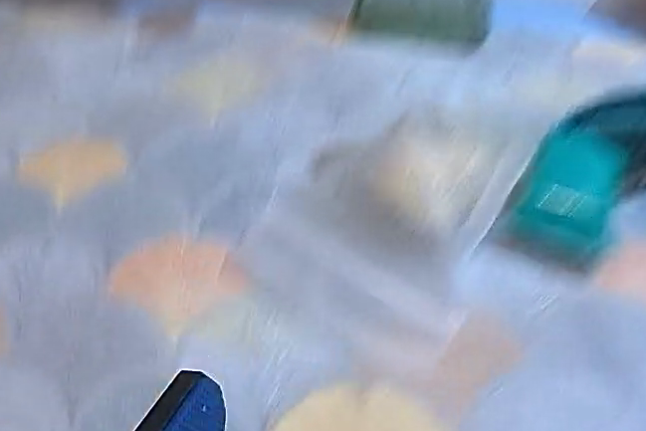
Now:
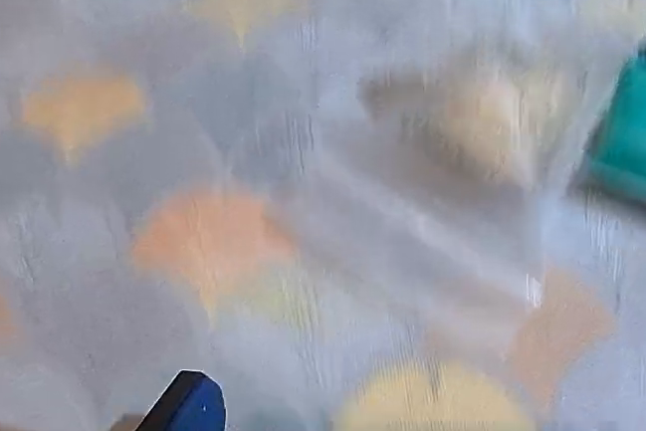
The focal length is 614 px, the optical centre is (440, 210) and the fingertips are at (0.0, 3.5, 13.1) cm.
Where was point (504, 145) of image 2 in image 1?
[426, 202]
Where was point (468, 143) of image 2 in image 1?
[395, 200]
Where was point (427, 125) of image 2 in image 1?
[361, 185]
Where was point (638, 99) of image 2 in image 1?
[556, 160]
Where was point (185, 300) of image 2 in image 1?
[154, 326]
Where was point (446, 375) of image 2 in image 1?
[372, 394]
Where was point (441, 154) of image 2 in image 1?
[373, 210]
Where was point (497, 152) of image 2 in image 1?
[420, 208]
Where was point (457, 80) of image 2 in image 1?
[387, 145]
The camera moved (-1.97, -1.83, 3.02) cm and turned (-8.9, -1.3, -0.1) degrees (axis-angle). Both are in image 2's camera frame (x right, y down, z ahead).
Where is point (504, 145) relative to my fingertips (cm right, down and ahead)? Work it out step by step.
Same point in image 1: (426, 202)
Lens distortion: small
Without the rotation = (426, 202) rotated by (8.9, 1.3, 0.1) degrees = (440, 106)
Disparity in x = 440 − 504 = -64 px
Pixels from centre = 440 − 440 = 0 px
Depth = (focal length × move right − pixels from centre × move ahead) / disparity = (614 × (-1.97) − 0 × 3.02) / (-64) = (-1209.58 − 0) / (-64) = -1209.58 / (-64) = 18.9 cm
Right of the camera = (x − centre x) × depth / focal length = (504 − 440) × 18.9 / 614 = 2.0 cm
Down from the camera = (y − centre y) × depth / focal length = (145 − 210) × 18.9 / 614 = -2.0 cm
From the fingertips = (right, down, depth) − fingertips = (2.0, -2.0, 18.9) − (0.0, 3.5, 13.1) = (2.0, -5.5, 5.8) cm
Would closing now pinch that exact spot? no
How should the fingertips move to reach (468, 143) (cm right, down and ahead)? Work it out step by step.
Same point in image 1: (395, 200)
Lens distortion: small
Without the rotation = (395, 200) rotated by (8.9, 1.3, 0.1) degrees = (409, 104)
Disparity in x = 409 − 468 = -59 px
Pixels from centre = 409 − 440 = -31 px
Depth = (focal length × move right − pixels from centre × move ahead) / disparity = (614 × (-1.97) − (-31) × 3.02) / (-59) = (-1209.58 − (-93.62)) / (-59) = -1115.96 / (-59) = 18.9 cm
Right of the camera = (x − centre x) × depth / focal length = (468 − 440) × 18.9 / 614 = 0.9 cm
Down from the camera = (y − centre y) × depth / focal length = (143 − 210) × 18.9 / 614 = -2.1 cm
From the fingertips = (right, down, depth) − fingertips = (0.9, -2.1, 18.9) − (0.0, 3.5, 13.1) = (0.9, -5.6, 5.8) cm
Would closing now pinch that exact spot? no
